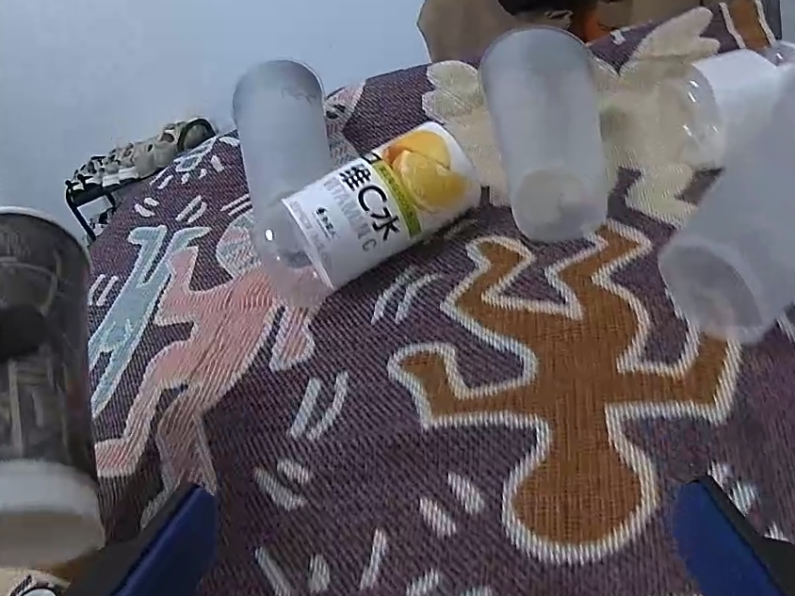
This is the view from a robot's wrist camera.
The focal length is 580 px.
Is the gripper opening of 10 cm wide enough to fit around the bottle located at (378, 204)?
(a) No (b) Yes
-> b
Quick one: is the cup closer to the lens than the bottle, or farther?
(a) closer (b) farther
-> a
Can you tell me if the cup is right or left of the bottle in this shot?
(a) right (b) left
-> b
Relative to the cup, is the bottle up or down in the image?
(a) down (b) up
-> b
